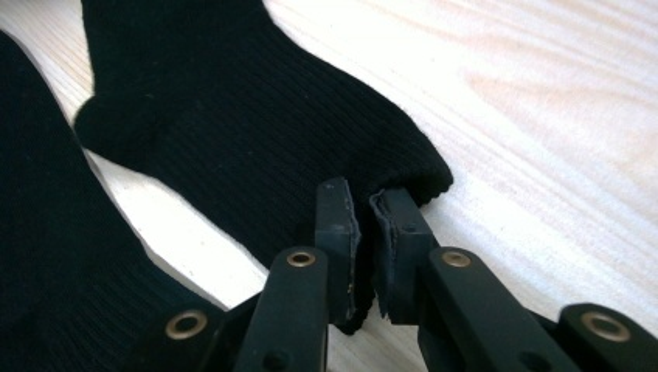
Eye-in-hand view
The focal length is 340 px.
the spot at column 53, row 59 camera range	0.159m
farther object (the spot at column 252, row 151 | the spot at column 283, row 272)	the spot at column 252, row 151
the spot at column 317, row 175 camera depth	0.102m
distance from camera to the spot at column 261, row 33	0.138m
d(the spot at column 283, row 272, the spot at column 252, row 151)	0.053m
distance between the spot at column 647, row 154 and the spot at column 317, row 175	0.112m
